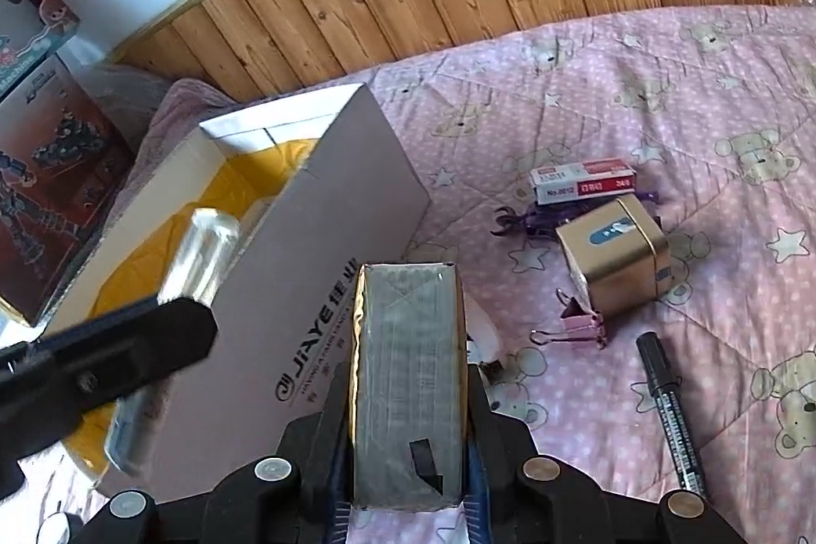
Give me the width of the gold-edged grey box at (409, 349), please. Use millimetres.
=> 24 mm
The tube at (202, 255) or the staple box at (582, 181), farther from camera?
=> the staple box
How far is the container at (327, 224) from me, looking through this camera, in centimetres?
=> 30.0 cm
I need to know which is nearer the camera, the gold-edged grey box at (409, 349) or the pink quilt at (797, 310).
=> the gold-edged grey box
